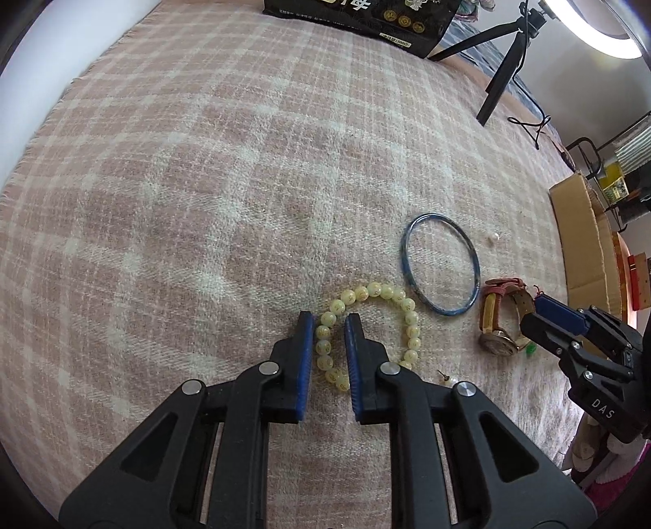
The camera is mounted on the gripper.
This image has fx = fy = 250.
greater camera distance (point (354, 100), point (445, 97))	point (445, 97)
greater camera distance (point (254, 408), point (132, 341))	point (132, 341)
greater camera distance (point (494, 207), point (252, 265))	point (494, 207)
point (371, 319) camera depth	5.0 inches
